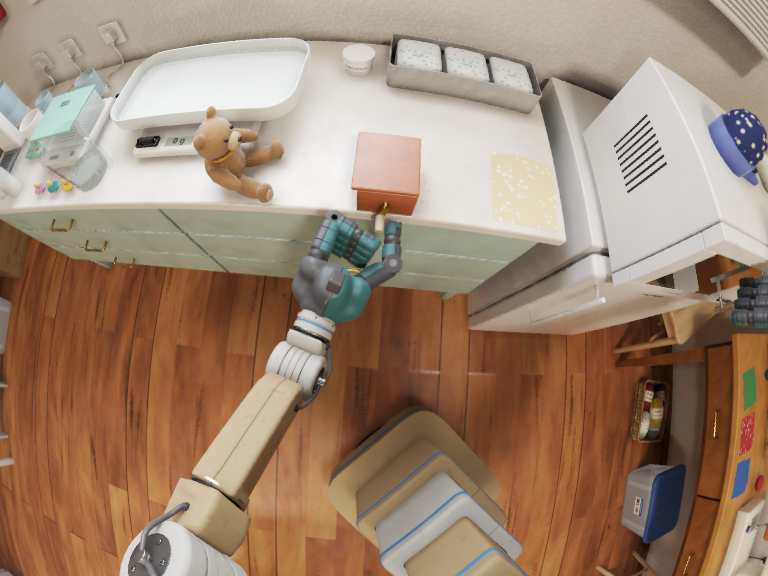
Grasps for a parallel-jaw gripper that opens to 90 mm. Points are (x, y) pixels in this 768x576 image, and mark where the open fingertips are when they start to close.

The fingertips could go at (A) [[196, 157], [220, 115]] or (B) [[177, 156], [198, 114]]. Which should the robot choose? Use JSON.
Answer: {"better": "A", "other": "misses"}

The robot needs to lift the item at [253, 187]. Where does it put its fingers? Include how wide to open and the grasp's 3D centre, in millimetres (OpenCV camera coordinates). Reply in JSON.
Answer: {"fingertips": [[198, 158], [220, 115]], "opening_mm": 90, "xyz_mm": [-281, -246, 452]}

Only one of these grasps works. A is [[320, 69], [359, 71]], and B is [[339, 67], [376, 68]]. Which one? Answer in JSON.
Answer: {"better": "B", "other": "finger_hits_object"}

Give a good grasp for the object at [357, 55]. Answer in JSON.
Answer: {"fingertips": [[339, 62], [377, 63]]}

